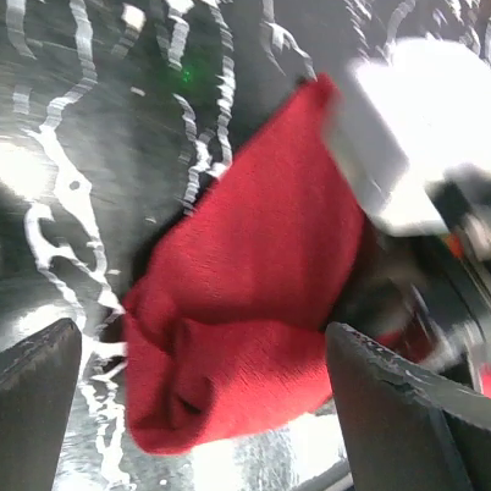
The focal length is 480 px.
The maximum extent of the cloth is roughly 14.4 centimeters.
